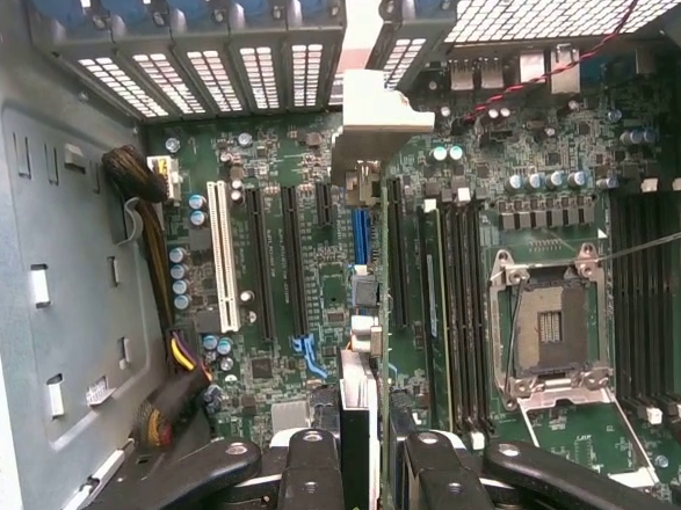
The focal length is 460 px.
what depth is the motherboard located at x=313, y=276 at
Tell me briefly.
Roughly 28 cm.
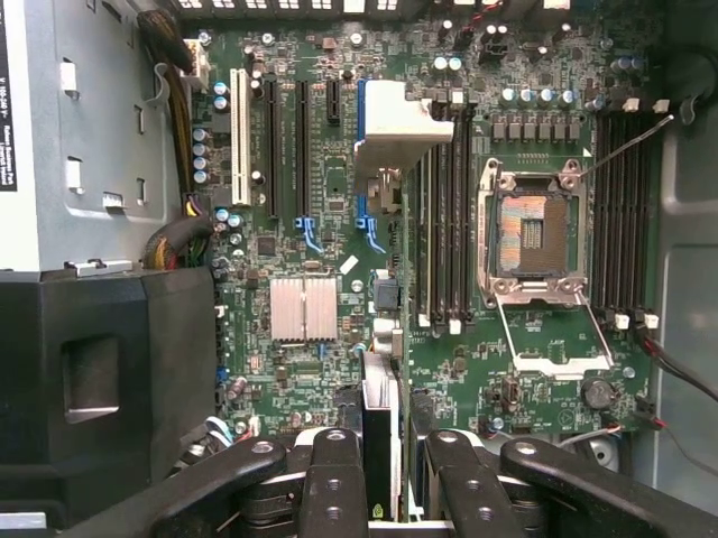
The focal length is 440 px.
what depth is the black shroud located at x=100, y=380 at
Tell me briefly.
Roughly 18 cm.
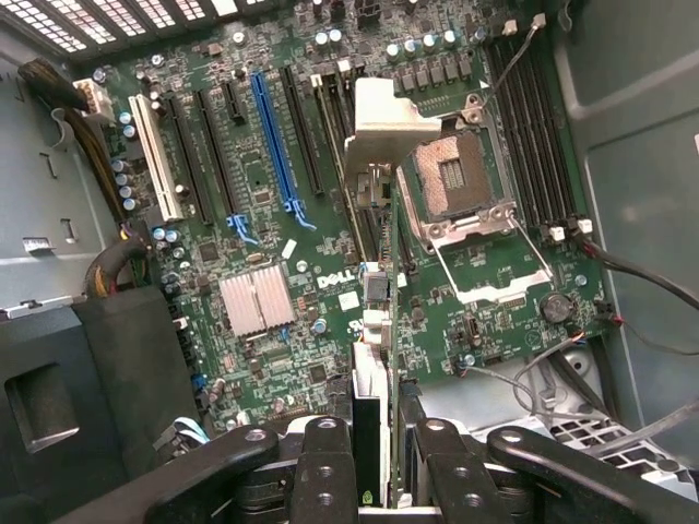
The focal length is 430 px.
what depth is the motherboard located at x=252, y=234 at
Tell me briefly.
Roughly 31 cm.
